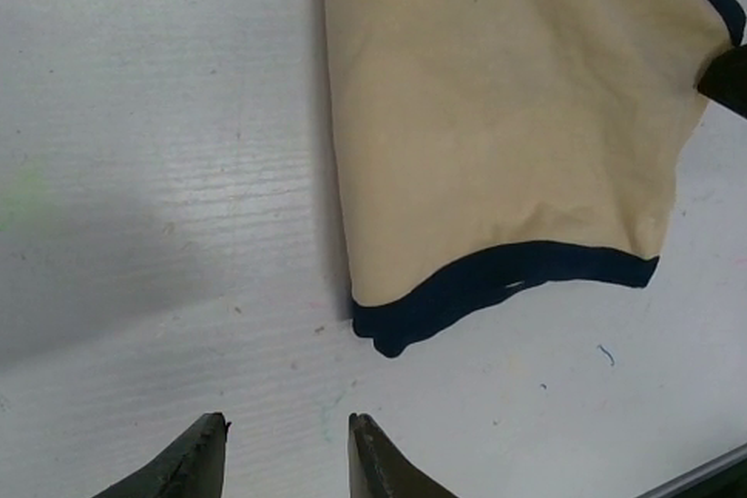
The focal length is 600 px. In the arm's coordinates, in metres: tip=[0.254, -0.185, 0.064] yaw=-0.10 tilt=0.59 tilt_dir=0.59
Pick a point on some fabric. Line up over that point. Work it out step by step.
Fabric: at (519, 108)
Spot straight below the gripper: (214, 328)
Offset right in the picture ≈ 0.107 m
Offset up in the picture ≈ 0.062 m
Picture right, in the arm's axes = (cos(yaw), sin(yaw)) = (cos(-0.10), sin(-0.10)) = (0.995, -0.100)
Picture up, in the arm's axes = (-sin(yaw), cos(yaw)) = (0.100, 0.995)
Move = offset right × picture right + offset up × picture up = 0.107 × (0.995, -0.100) + 0.062 × (0.100, 0.995) = (0.113, 0.051) m
New position = tip + move = (0.254, -0.185) + (0.113, 0.051) = (0.367, -0.134) m
Distance to move = √(0.113² + 0.051²) = 0.124 m
Already lined up (within 0.02 m)? 0.124 ≥ 0.02, so no
